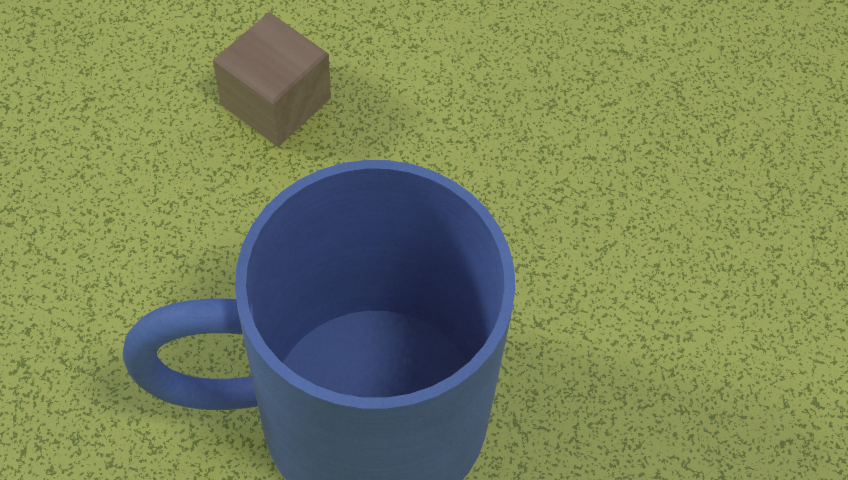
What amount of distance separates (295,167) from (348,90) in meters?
0.040

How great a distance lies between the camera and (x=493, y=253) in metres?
0.364

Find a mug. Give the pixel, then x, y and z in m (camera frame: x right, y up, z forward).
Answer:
(356, 324), at (-0.023, -0.029, 0.446)

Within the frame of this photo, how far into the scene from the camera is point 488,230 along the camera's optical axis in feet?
1.185

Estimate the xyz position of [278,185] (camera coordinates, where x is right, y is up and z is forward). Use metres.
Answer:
(-0.054, 0.020, 0.478)

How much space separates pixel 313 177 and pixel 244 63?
116 millimetres

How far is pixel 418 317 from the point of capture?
447mm

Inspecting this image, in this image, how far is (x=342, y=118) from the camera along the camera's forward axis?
0.493m

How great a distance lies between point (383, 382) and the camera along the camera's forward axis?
436 millimetres

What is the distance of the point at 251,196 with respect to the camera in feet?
1.558

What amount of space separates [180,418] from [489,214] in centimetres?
13.9

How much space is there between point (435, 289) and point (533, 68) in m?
0.125

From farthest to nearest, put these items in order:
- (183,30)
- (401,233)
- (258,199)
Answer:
(183,30)
(258,199)
(401,233)

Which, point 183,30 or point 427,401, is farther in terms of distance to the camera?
point 183,30

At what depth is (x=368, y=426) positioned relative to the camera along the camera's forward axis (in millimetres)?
344

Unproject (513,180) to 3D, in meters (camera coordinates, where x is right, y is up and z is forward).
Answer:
(0.033, 0.022, 0.482)

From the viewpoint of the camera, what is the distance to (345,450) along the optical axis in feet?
1.191

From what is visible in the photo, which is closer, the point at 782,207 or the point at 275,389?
the point at 275,389
